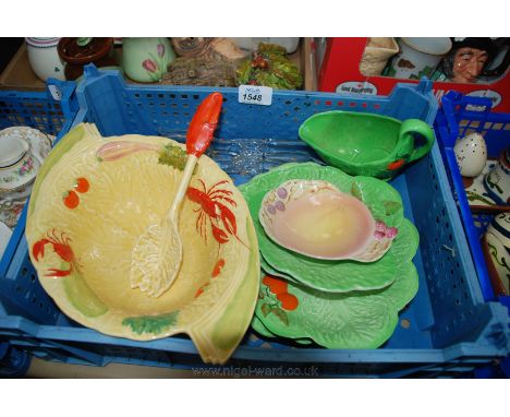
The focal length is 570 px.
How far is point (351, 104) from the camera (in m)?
0.75
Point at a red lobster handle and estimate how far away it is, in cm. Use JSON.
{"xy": [204, 124], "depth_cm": 63.7}
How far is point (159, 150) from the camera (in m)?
0.65
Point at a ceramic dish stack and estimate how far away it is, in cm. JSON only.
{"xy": [334, 283], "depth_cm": 61.5}
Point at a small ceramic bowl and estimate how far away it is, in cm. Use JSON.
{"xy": [323, 222], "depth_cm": 67.1}
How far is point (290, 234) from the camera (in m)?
0.66
